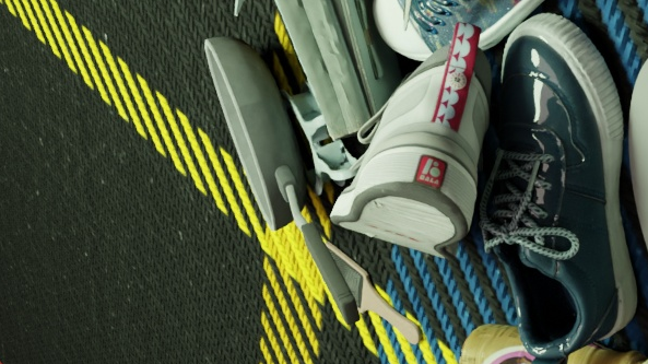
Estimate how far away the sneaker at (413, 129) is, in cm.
70.5
